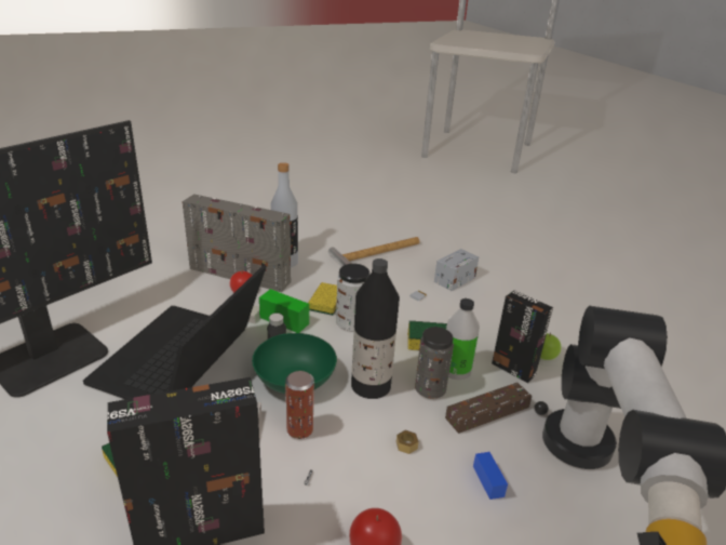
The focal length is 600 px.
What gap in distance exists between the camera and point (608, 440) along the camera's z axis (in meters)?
1.165

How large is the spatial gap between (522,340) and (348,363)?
1.276ft

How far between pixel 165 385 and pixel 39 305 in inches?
12.71

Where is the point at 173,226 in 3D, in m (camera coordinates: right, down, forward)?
(-0.613, -0.148, 1.913)

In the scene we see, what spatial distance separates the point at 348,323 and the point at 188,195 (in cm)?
97.6

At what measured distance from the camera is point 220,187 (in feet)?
7.213

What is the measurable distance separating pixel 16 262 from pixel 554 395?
1.162 metres

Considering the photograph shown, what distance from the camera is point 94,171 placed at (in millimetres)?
1244

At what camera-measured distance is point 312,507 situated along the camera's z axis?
1.036 m

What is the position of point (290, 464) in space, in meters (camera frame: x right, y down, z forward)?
(-0.137, 0.358, 1.113)

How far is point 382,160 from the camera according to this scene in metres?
2.519

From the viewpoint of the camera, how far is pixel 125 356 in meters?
1.333

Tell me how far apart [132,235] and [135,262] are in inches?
2.81

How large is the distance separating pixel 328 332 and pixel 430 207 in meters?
0.832

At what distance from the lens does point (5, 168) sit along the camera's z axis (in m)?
1.106

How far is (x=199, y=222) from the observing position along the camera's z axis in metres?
1.597

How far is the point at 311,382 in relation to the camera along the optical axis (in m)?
1.115

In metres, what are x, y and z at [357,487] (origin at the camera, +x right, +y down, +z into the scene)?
(-0.011, 0.386, 1.079)
